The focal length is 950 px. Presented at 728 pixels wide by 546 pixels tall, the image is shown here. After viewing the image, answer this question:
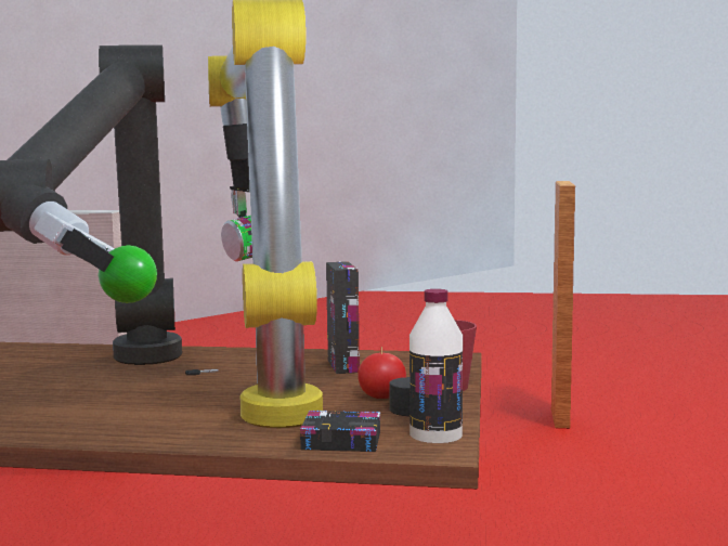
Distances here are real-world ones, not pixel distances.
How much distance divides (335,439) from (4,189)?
51.0 centimetres

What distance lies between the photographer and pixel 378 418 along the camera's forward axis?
1204 millimetres

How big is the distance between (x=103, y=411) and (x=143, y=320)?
0.950 ft

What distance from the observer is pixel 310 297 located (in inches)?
49.00

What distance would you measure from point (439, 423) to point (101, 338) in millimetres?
1805

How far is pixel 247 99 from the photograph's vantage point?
50.06 inches

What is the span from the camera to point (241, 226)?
1634mm

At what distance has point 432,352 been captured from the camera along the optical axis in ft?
3.857

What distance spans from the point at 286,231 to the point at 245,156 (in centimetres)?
40.4

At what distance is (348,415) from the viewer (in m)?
1.216

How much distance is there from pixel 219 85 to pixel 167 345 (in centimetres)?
45.0

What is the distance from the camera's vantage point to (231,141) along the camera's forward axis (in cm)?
161.5

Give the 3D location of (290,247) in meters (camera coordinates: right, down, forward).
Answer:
(-0.097, -0.034, 1.255)

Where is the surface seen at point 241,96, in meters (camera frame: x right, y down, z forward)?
(-0.207, -0.297, 1.586)

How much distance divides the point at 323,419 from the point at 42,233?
41.3 centimetres

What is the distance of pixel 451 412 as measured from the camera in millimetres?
1191

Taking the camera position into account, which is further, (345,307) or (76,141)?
(345,307)

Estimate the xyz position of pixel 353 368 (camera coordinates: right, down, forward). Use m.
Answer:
(-0.017, 0.155, 1.532)

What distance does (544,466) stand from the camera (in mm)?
2871
